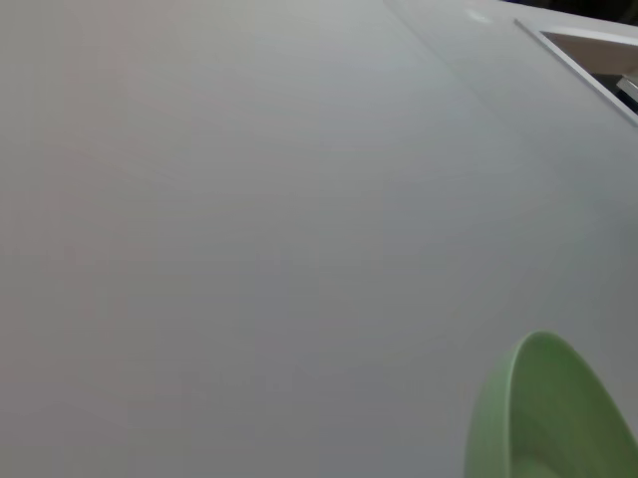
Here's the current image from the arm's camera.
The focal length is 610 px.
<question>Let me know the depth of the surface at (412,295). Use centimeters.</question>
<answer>34.8 centimeters</answer>
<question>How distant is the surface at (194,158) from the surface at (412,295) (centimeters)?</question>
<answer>15.2 centimeters</answer>
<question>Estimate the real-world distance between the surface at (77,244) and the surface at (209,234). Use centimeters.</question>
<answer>6.7 centimeters</answer>
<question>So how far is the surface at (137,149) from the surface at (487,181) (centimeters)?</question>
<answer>25.6 centimeters</answer>
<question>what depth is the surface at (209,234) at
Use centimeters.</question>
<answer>32.6 centimeters</answer>
